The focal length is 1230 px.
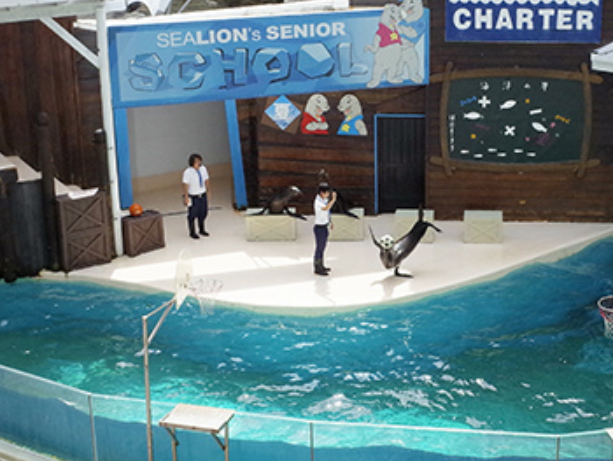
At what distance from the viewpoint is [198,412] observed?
45.4 feet

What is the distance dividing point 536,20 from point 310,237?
5701 mm

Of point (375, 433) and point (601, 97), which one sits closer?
point (375, 433)

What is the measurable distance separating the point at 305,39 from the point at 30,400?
9.73 metres

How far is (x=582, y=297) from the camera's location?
1970cm

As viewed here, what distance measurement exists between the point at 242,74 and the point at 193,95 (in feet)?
3.15

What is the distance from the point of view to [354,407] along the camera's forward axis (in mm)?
16176

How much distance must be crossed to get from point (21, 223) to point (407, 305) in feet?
21.4

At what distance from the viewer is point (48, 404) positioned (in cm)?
1469

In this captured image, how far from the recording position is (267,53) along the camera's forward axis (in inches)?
874

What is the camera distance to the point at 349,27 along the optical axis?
22.2 m

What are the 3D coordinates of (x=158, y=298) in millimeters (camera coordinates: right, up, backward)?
(-2369, -1092, -19969)

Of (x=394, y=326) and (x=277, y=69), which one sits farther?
(x=277, y=69)

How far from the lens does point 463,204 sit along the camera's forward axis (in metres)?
23.0

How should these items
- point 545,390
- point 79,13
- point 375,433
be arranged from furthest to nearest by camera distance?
point 79,13 > point 545,390 > point 375,433

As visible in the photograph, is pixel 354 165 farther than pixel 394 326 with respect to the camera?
Yes

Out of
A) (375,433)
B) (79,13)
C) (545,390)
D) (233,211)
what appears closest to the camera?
(375,433)

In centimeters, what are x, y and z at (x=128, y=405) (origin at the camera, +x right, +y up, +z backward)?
(-201, -199, -1420)

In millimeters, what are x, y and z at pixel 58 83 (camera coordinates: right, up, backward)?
(-4328, 2584, -21715)

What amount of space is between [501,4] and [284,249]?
588cm

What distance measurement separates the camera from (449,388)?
54.9 ft

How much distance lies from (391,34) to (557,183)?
4.14 metres

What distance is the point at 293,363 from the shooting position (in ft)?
57.9
